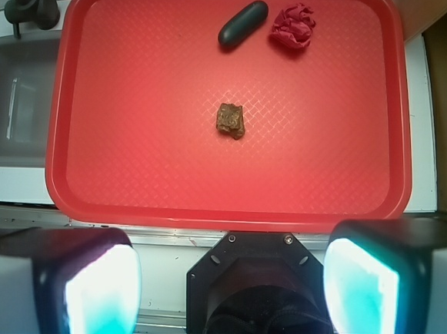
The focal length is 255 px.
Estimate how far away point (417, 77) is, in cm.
30.6
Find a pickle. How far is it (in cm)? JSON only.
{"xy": [243, 23], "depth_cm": 29.5}
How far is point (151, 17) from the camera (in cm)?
31.5
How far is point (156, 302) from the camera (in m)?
0.287
